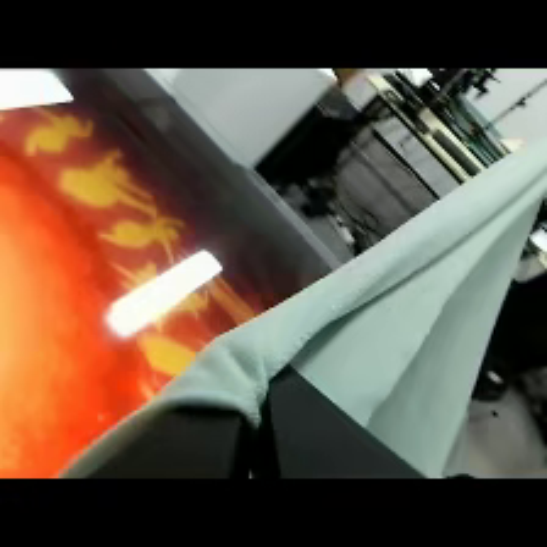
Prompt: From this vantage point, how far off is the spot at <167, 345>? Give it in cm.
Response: I'd say 74.3 cm.

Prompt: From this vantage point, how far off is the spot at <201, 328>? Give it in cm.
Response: I'd say 80.5 cm.

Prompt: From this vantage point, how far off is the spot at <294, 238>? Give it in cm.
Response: I'd say 113.3 cm.

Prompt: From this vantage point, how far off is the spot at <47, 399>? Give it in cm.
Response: I'd say 58.8 cm.

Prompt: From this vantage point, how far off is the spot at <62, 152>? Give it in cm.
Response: I'd say 82.7 cm.

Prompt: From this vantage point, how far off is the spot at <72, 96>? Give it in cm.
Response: I'd say 91.5 cm.

